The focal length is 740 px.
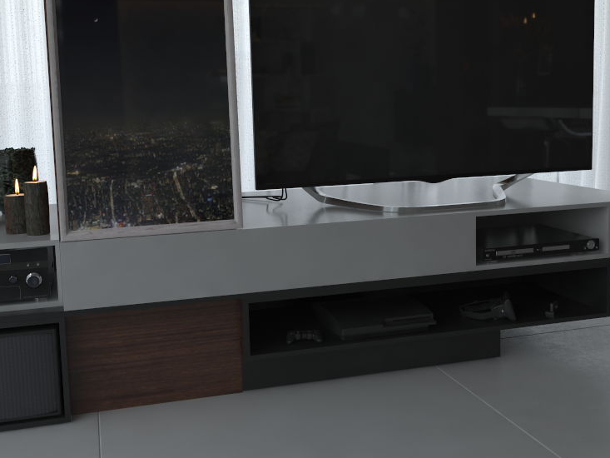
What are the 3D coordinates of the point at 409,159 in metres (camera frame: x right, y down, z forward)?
(0.35, -0.23, 2.44)

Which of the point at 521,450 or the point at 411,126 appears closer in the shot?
the point at 521,450

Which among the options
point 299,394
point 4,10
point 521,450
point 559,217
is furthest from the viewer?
point 4,10

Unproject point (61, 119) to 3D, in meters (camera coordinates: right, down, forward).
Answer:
(-0.65, -0.29, 1.93)

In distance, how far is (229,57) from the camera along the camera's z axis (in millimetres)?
2040

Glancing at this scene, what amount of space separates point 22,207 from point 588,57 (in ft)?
6.39

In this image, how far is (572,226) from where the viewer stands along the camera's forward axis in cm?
263

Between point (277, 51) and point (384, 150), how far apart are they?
48cm

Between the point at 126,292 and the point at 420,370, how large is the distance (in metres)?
0.97

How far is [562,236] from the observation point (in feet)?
8.20

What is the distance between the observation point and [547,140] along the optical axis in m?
2.57

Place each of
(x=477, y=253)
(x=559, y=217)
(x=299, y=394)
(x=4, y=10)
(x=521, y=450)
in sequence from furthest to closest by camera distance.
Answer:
(x=4, y=10) > (x=559, y=217) > (x=477, y=253) > (x=299, y=394) > (x=521, y=450)

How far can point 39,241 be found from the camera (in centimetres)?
200

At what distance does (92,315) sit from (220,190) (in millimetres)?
502

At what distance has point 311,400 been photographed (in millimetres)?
2163

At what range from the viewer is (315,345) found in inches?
88.1

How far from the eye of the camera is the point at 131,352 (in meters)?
2.12

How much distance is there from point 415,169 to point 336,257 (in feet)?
1.54

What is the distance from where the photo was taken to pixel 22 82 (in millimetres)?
3297

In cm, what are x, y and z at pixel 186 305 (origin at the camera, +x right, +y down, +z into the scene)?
(-34, 22, 214)

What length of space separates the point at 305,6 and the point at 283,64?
0.64 ft

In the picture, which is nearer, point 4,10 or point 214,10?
point 214,10
